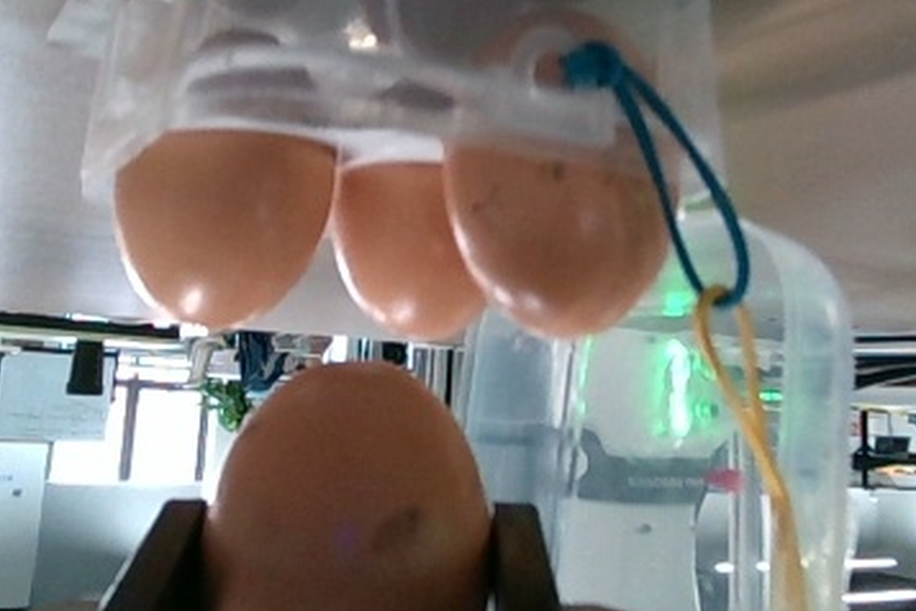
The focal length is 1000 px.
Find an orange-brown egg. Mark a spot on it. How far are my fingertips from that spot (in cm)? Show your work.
Where the fingertips would meet: at (353, 555), depth ≈ 16.4 cm
Orange-brown egg: at (347, 517), depth ≈ 13.5 cm
Forward = object depth − fingertip depth = 13.5 − 16.4 = -2.9 cm
Right of the fingertips ≈ 0.1 cm
Down from the fingertips ≈ -1.6 cm
Total distance = √(forward² + right² + down²) = √((-2.9)² + 0.1² + (-1.6)²) = 3.3 cm
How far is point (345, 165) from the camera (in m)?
0.20
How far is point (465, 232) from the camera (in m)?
0.17
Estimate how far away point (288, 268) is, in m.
0.18
